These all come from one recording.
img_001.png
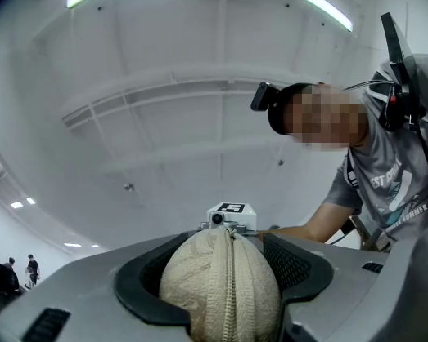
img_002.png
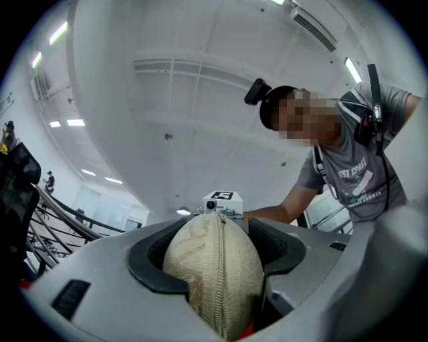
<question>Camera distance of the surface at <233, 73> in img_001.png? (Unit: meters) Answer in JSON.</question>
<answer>{"result_m": 1.75}</answer>
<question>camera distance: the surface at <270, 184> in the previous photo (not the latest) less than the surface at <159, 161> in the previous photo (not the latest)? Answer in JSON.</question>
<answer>{"result": false}</answer>
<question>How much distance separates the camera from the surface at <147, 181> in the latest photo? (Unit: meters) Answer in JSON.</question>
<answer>{"result_m": 3.42}</answer>
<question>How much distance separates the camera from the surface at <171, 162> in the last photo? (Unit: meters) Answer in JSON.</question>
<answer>{"result_m": 3.61}</answer>
